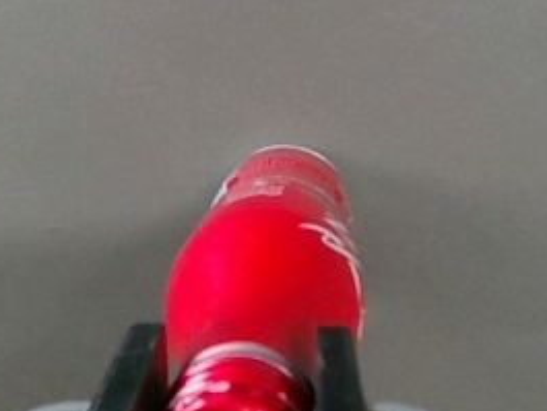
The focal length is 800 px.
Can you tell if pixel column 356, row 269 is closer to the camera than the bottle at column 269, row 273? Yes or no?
no
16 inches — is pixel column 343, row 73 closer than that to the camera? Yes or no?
yes
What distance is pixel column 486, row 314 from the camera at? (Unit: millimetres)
319
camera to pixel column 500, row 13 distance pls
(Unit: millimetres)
292
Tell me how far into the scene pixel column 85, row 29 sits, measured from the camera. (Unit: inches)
11.9
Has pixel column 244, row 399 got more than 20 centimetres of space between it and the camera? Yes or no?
no
